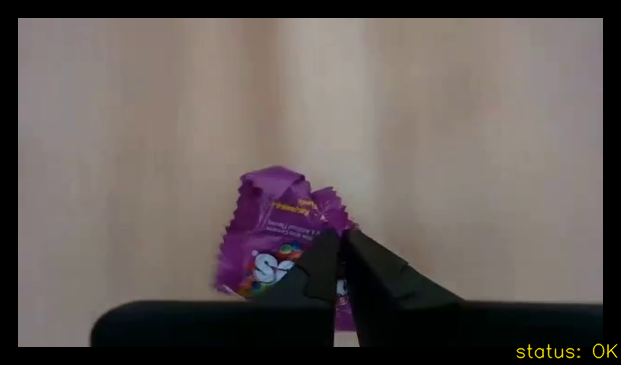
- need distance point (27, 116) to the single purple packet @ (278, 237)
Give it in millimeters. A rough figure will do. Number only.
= 120
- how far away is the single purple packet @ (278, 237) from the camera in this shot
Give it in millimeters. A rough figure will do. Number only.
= 107
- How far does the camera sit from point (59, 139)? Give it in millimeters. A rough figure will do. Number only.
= 124
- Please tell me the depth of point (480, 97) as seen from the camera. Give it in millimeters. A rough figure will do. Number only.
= 132
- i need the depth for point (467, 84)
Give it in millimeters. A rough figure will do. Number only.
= 132
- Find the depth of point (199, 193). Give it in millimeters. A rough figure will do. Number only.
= 123
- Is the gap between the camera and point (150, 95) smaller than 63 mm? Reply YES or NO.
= NO
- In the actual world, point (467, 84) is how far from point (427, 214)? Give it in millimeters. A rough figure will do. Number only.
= 62
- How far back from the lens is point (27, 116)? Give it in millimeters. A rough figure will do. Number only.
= 124
